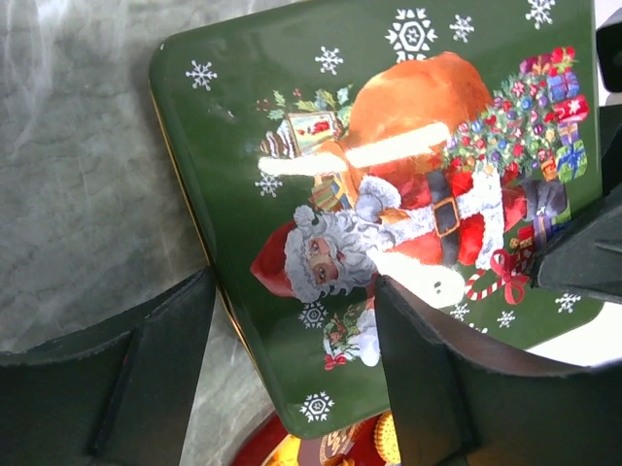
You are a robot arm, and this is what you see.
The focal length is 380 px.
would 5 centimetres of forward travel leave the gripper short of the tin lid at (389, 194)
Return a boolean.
false

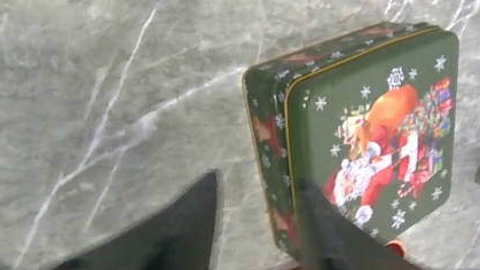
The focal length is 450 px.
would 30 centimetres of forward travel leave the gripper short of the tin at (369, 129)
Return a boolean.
false

